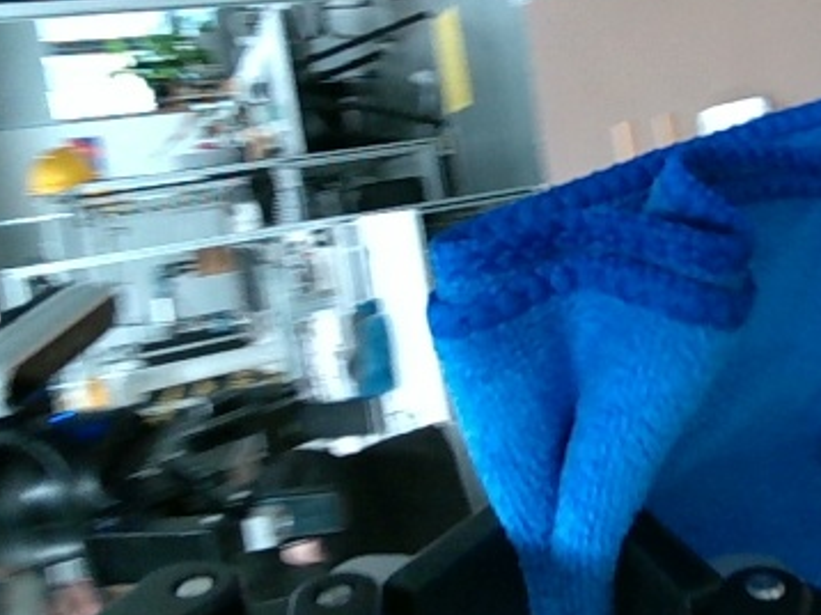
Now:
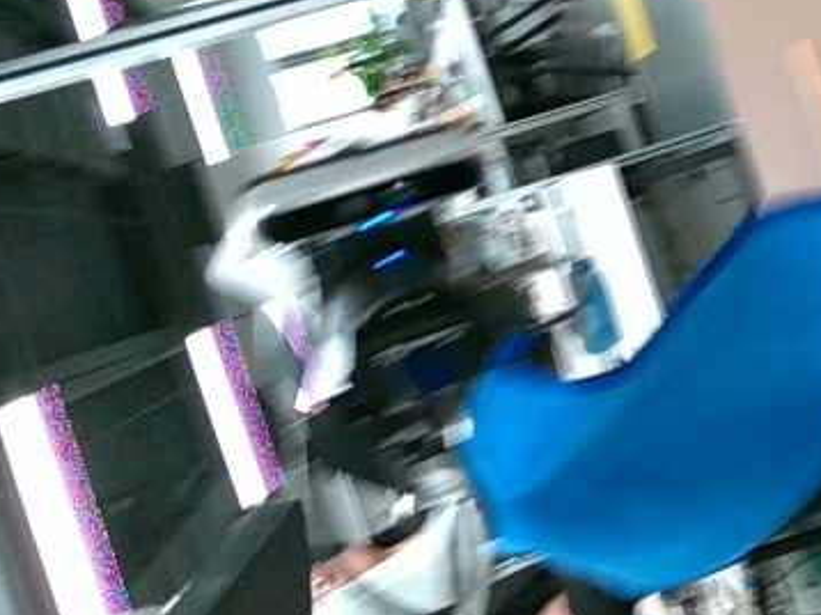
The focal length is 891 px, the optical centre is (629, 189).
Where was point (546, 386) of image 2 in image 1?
moved
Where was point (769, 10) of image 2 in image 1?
[593, 89]
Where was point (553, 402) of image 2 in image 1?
moved
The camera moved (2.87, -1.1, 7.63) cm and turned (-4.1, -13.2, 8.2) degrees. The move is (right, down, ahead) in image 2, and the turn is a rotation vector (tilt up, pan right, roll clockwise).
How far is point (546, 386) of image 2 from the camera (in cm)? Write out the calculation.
Match in image 1: it moved, so can't triangulate
Depth by eye ≈ 23.8 cm
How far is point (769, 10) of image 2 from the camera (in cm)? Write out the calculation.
Match in image 1: (593, 89)
Lens distortion: small
With the camera's turn undone = (593, 89) rotated by (4.1, 13.2, -8.2) degrees = (781, 13)
Parallax in x = 781 - 769 = 12 px
Pixels from centre = 781 - 629 = 152 px
Depth = (focal length · move right - pixels from centre · move ahead) / parallax = (891 · 2.87 - 152 · 7.63) / 12 = (2557.17 - 1159.76) / 12 = 1397.41 / 12 = 116.5 cm
